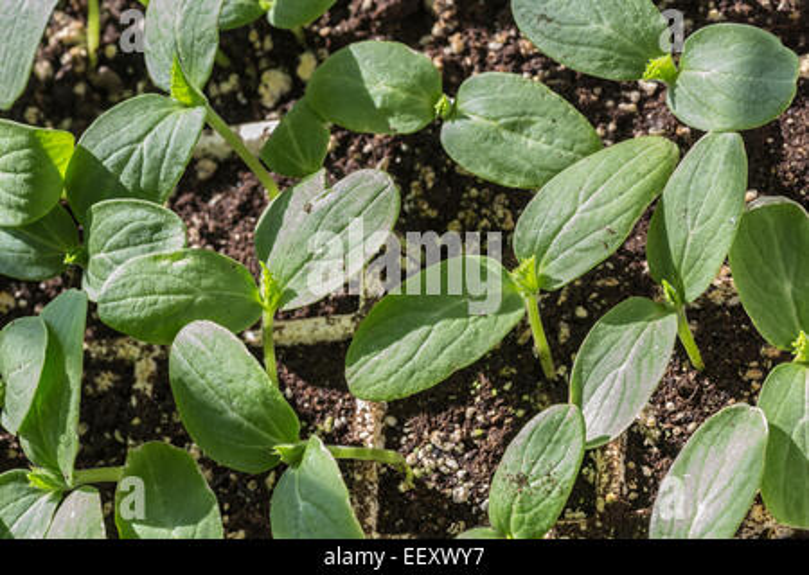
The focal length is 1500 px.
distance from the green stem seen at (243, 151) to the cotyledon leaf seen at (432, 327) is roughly 6.5 cm
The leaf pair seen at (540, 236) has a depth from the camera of 28.9 cm.
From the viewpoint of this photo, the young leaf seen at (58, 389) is 29.8 cm away.
